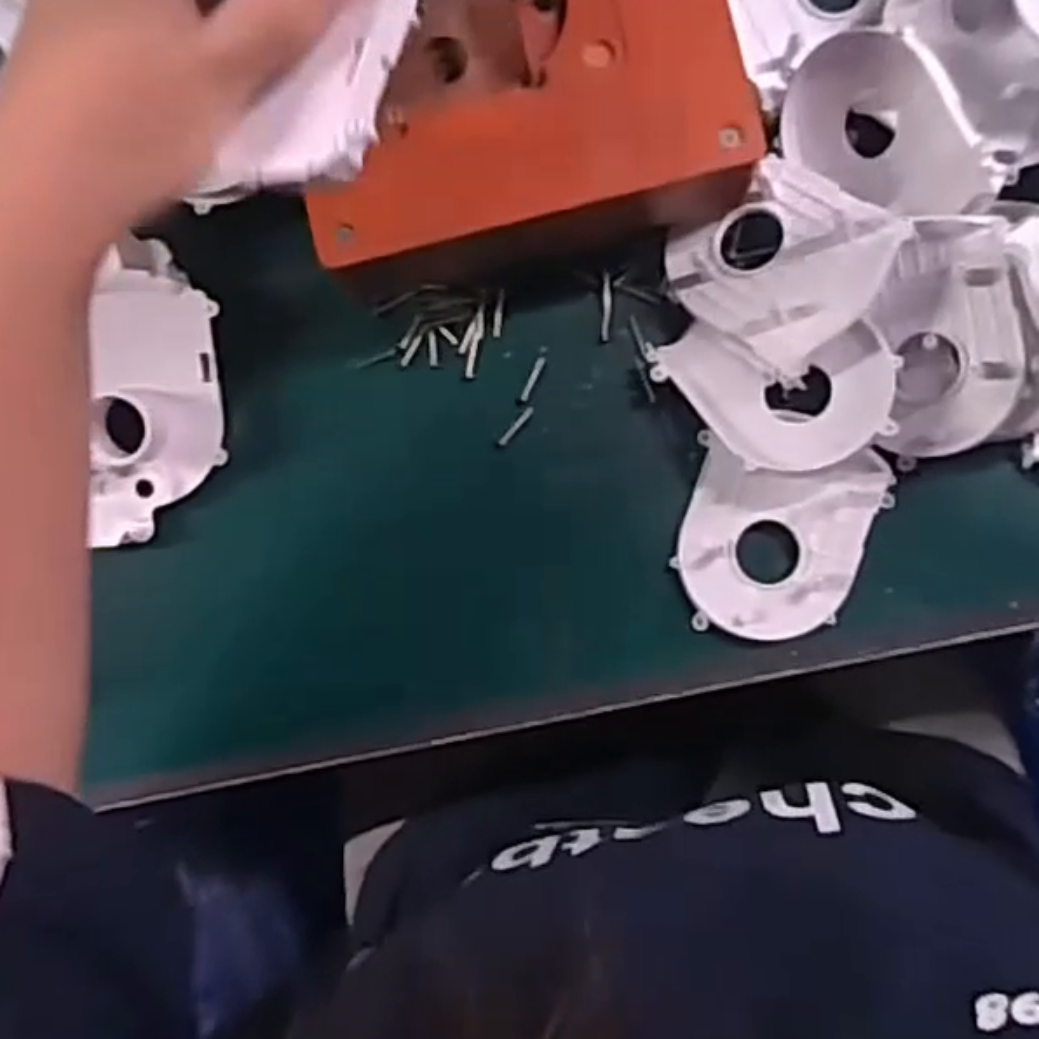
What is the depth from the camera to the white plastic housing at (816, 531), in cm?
40.8
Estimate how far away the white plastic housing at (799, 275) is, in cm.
38.8
